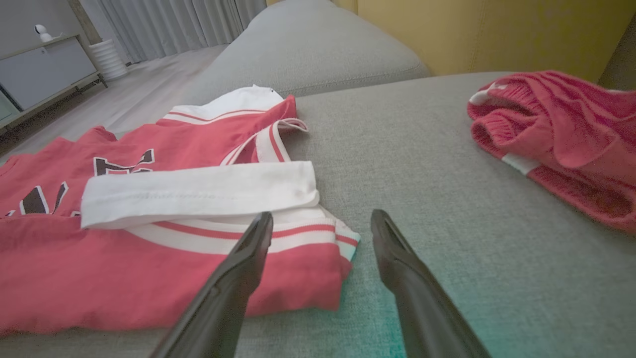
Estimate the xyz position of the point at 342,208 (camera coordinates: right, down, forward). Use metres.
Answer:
(0.015, 0.005, 0.153)

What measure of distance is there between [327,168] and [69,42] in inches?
119.79

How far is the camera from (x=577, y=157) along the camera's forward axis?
120mm

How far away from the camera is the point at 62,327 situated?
0.12 meters

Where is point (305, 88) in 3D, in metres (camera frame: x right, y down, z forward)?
(-0.025, -0.209, 0.463)

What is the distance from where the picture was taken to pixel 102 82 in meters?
2.46

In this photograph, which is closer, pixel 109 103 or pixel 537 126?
pixel 537 126

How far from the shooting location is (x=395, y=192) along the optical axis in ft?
0.52

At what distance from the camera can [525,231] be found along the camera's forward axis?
0.420 feet

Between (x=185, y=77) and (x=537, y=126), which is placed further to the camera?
(x=185, y=77)

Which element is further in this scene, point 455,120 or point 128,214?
point 455,120

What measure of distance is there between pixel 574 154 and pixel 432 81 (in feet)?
0.62

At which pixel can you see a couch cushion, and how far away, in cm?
(308,44), 58.8 cm

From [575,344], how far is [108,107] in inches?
97.98

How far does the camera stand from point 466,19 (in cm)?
42.0

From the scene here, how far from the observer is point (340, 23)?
724mm

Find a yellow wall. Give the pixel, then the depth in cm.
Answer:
(471, 30), 42.3 cm

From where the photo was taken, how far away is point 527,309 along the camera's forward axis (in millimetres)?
103

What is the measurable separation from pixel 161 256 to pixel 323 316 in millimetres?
100
